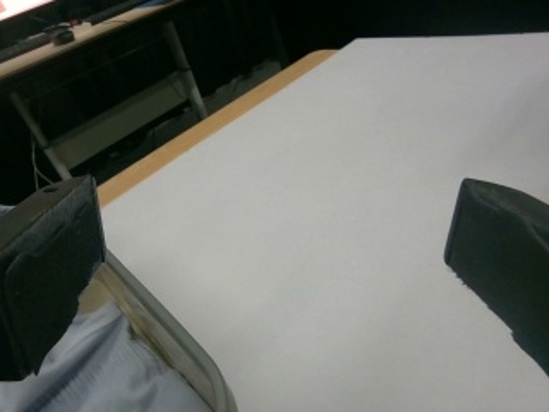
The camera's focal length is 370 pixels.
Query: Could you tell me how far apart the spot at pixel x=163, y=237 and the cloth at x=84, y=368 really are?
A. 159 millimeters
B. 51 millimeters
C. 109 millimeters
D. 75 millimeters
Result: A.
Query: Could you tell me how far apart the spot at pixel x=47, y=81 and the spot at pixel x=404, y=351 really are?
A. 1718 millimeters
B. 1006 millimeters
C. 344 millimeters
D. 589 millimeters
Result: A.
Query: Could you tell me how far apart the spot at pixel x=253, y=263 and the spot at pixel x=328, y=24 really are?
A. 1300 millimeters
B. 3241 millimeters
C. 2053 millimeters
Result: A.
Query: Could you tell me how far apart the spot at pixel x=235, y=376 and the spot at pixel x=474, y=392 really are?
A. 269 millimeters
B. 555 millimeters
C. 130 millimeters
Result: C.
